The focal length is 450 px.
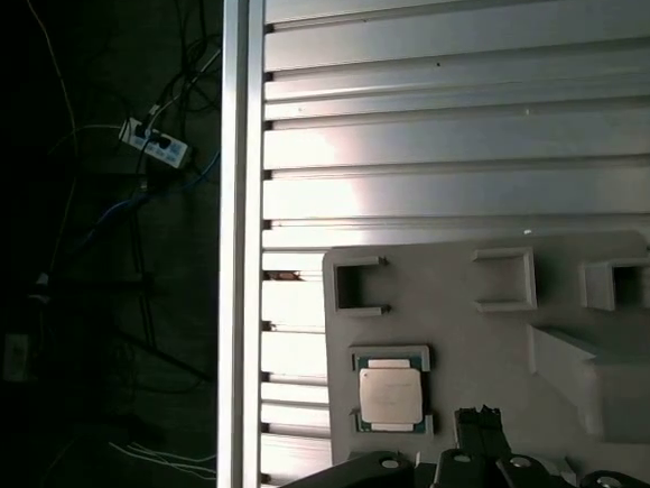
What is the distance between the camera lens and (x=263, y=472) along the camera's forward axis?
0.332 meters

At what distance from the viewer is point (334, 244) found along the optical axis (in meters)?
0.332

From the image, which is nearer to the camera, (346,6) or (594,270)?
(594,270)

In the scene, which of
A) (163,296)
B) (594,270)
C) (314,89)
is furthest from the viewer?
(163,296)

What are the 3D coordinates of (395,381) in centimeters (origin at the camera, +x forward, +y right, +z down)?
(29.5, 4.7, 9.3)

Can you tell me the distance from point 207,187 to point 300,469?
94.5 cm

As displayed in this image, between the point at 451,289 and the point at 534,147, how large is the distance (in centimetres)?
11.3

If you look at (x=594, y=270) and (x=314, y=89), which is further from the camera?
(x=314, y=89)

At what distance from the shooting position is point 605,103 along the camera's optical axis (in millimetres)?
295

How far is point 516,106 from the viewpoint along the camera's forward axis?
31.0cm

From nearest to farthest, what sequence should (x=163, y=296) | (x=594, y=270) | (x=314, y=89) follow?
1. (x=594, y=270)
2. (x=314, y=89)
3. (x=163, y=296)

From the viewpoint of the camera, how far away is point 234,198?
1.138 feet

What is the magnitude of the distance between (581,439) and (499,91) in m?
0.240

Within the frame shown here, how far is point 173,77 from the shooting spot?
1203 millimetres

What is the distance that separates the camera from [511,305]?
10.35 inches

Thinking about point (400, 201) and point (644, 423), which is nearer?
point (644, 423)

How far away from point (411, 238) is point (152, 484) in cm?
114.1

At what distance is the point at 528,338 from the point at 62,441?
1349 mm

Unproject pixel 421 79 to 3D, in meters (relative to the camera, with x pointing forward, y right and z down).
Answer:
(0.328, 0.071, -0.120)

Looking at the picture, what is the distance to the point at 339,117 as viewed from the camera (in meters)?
0.340

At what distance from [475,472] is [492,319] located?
0.214 metres

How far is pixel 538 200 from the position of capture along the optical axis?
11.82 inches

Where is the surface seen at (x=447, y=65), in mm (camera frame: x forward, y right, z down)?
(325, 89, -129)
